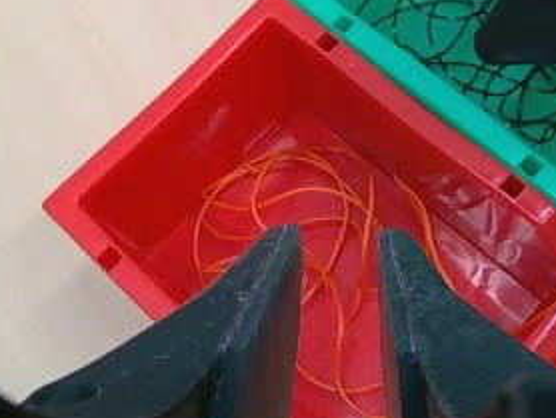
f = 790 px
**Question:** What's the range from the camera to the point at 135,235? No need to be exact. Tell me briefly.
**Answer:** Looks like 33 cm.

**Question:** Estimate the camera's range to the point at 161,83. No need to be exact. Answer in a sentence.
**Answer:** The point at 161,83 sits about 39 cm away.

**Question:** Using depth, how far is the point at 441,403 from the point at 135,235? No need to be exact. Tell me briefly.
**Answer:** ~27 cm

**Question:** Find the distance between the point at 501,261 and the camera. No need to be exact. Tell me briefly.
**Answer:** Close to 31 cm.

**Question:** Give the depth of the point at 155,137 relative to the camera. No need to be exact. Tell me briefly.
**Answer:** Roughly 30 cm.

